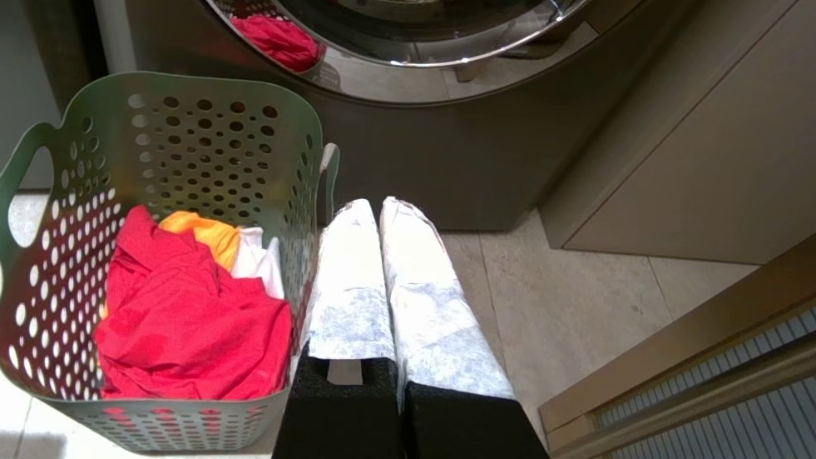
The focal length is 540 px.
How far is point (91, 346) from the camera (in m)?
0.63
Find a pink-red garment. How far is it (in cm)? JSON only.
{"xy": [192, 336], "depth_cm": 60.8}
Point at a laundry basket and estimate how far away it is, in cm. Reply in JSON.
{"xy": [170, 142], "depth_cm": 68.7}
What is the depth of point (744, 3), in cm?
60.0
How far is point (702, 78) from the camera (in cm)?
65.7
